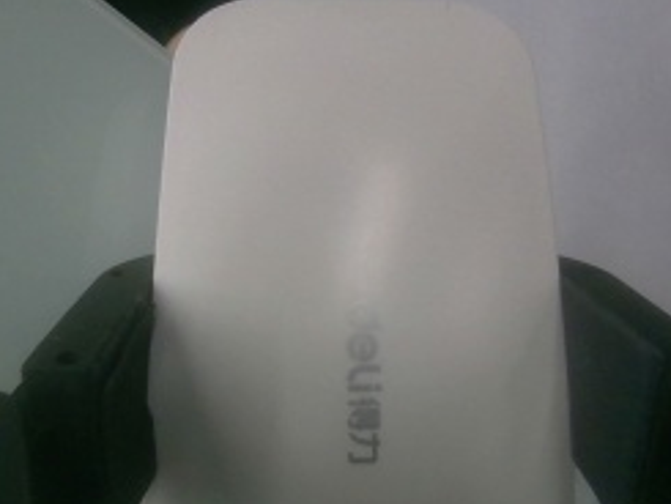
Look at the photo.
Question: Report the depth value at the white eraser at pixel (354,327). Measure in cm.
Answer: 8.5 centimeters

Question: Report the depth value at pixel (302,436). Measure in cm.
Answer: 8.3 centimeters

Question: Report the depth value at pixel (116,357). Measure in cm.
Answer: 7.1 centimeters

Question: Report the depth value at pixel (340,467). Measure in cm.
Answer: 8.2 centimeters

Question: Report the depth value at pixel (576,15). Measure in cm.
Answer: 31.2 centimeters

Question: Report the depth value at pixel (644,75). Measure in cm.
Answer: 27.3 centimeters

